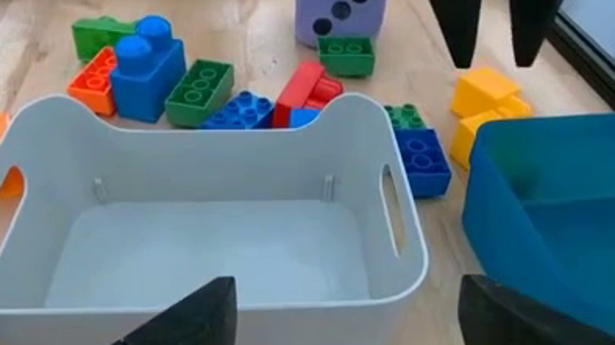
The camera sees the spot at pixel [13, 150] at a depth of 24.7 cm.
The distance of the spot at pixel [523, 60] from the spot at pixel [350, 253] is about 18.7 cm.
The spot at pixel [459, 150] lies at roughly 36.5 cm from the camera.
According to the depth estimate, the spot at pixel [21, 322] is 17.9 cm from the camera.
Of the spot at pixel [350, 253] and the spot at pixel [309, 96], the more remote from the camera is the spot at pixel [309, 96].
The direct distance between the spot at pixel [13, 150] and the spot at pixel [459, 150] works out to 28.0 cm.
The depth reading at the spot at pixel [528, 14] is 35.6 cm.
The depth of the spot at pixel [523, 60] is 35.9 cm.
